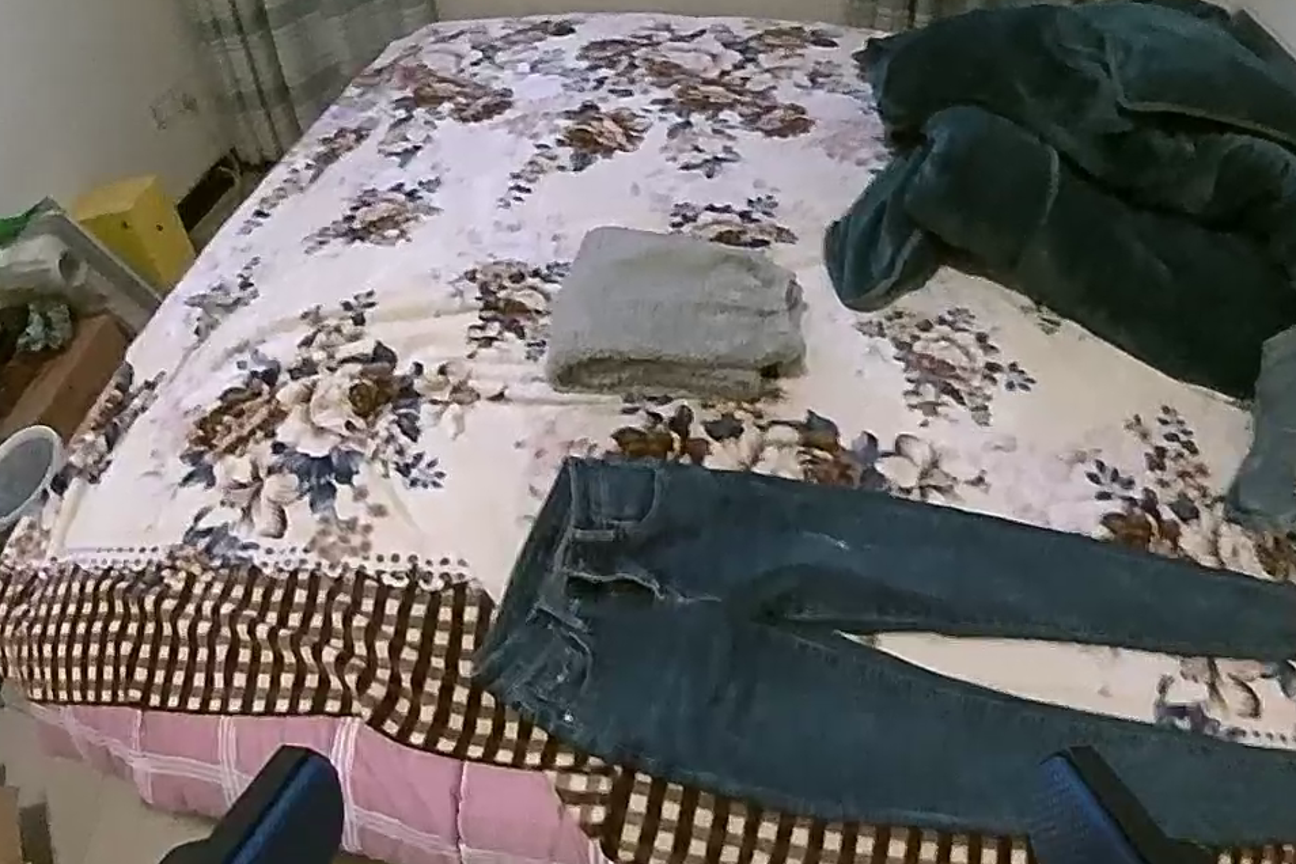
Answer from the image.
Q: Measure the width of the folded grey garment at (674,314) from the image. Report lengths in centimeters.
A: 30.8 centimeters
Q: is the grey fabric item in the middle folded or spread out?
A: folded up
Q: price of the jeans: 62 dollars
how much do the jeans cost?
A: the jeans cost 62 dollars.
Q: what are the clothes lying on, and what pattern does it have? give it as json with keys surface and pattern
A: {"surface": "bed", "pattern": "floral"}
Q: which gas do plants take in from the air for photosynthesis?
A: carbon dioxide
Q: Calculate the distance from the folded grey garment at (674,314) to the bed at (349,347). Report lengths in centimeters.
A: 47.3 centimeters
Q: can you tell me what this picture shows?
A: a pair of jeans laid out flat near a folded grey cloth and a heap of dark clothing on a floral bedspread, with two gripper tips at the bottom edge.
